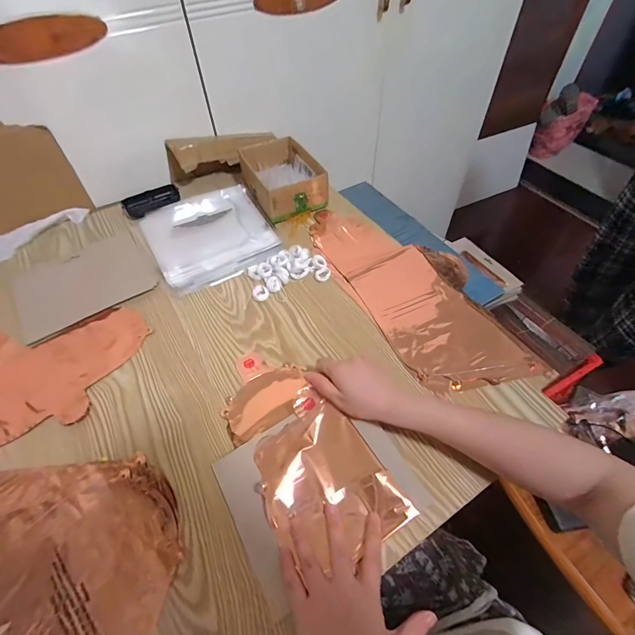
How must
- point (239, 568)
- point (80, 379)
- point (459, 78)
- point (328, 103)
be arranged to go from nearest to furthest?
point (239, 568), point (80, 379), point (328, 103), point (459, 78)

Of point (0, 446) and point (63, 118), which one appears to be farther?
point (63, 118)

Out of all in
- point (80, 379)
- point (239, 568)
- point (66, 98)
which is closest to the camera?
point (239, 568)

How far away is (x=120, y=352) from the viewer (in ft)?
1.680

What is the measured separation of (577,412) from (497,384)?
0.459 m

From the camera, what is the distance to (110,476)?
0.404 metres

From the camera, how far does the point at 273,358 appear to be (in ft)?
1.628

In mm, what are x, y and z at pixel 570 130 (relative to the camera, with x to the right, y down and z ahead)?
(1462, -1079, 2021)

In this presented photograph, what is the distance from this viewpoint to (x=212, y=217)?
2.247 feet

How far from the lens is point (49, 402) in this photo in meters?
0.462

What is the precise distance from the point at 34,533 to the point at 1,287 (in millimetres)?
431

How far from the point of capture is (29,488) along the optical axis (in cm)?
40.3

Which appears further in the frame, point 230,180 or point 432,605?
point 230,180

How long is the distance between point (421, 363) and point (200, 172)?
0.648 metres

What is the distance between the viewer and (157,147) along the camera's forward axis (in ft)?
2.638

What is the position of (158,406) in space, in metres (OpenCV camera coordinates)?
(-0.210, 0.117, 0.462)

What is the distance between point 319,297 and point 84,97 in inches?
24.75

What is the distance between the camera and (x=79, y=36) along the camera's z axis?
0.562 m

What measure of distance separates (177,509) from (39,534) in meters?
0.145

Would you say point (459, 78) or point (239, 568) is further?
point (459, 78)

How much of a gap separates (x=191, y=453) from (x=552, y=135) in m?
2.647

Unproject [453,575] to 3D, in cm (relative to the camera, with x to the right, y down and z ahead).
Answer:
(17.6, 33.4, 45.3)

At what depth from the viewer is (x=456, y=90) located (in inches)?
45.65
